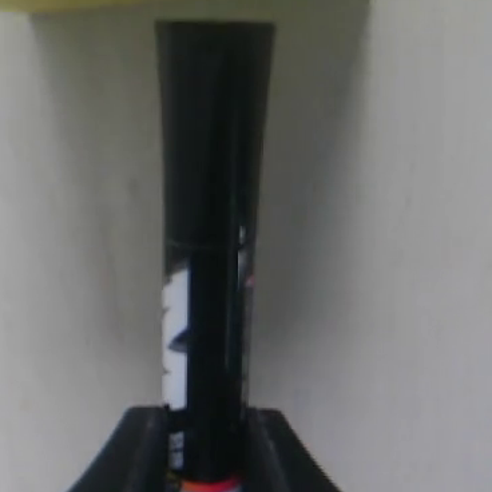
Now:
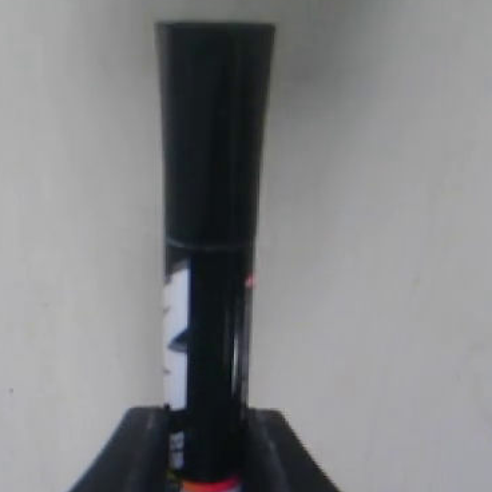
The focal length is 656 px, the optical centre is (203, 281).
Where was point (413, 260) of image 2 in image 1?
[405, 153]
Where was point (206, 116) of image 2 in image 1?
moved
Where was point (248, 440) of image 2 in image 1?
on the gripper
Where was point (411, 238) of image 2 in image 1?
[398, 128]
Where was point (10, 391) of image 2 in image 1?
out of view
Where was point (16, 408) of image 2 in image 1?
out of view
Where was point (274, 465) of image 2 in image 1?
on the gripper
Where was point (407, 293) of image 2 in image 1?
[404, 195]
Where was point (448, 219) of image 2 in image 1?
[437, 98]
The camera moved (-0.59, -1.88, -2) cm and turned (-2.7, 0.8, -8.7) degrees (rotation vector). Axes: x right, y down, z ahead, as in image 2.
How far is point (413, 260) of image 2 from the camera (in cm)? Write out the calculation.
Match in image 1: (405, 153)
Lens distortion: small
Corrected for the turn = (405, 153) rotated by (2.7, -0.8, 8.7) degrees = (416, 153)
Shift in y = 153 - 260 = -107 px
Pixels from centre = 153 - 281 = -128 px
Depth = (focal length × move down - pixels from centre × move ahead) / shift = (656 × (-1.88) - (-128) × (-2)) / (-107) = (-1233.28 - 256) / (-107) = -1489.28 / (-107) = 13.9 cm
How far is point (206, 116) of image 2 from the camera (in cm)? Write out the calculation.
Match in image 1: it moved, so can't triangulate
Estimated depth ≈ 8.9 cm
